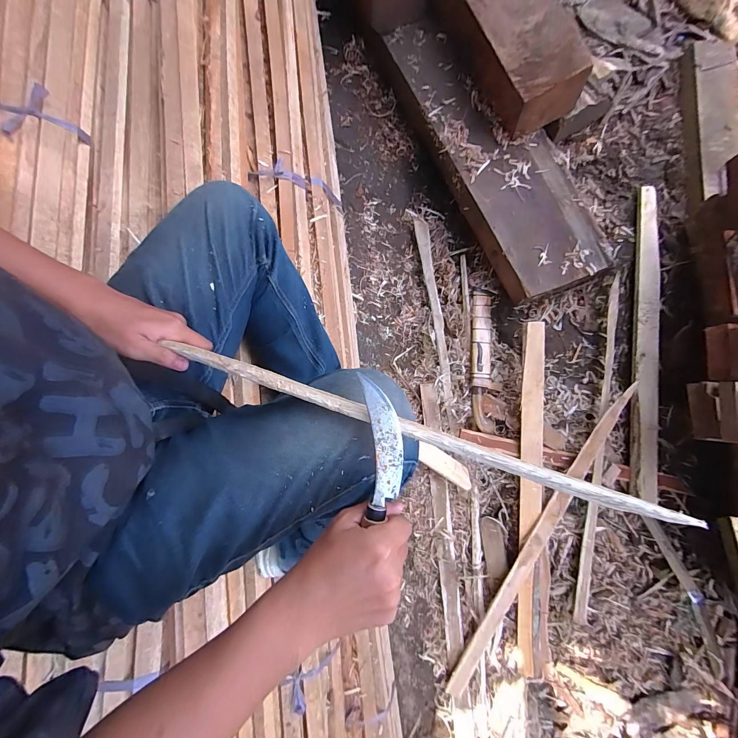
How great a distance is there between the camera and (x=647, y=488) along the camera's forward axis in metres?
0.857

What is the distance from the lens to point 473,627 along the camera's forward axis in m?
0.930

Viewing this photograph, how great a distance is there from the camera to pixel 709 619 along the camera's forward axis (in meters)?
0.811

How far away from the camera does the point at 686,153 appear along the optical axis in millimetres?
971

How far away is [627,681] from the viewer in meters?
0.845

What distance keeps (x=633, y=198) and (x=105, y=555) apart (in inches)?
56.32

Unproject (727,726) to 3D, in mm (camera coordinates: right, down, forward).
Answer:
(855, 854, 779)

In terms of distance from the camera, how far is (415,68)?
1.054 m

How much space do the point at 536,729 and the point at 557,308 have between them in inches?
46.87

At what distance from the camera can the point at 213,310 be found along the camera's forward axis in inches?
18.20

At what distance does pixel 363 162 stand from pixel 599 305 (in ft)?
2.964

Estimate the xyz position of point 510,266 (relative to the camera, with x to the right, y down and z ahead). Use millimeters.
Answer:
(410, -298, 948)

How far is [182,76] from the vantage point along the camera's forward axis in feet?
2.071

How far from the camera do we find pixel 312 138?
871 millimetres

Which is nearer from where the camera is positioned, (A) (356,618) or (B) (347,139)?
(A) (356,618)

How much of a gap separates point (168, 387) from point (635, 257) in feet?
4.100

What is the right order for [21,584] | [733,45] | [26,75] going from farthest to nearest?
[733,45], [26,75], [21,584]

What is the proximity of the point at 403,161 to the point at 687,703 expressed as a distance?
1751 millimetres

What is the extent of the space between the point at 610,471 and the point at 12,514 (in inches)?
44.81

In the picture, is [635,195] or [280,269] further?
[635,195]

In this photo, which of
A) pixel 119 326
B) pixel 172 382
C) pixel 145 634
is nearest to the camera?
pixel 119 326

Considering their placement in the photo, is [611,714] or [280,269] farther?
[611,714]

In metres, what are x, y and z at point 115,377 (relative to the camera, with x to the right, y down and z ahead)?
(-0.240, 0.008, 0.310)
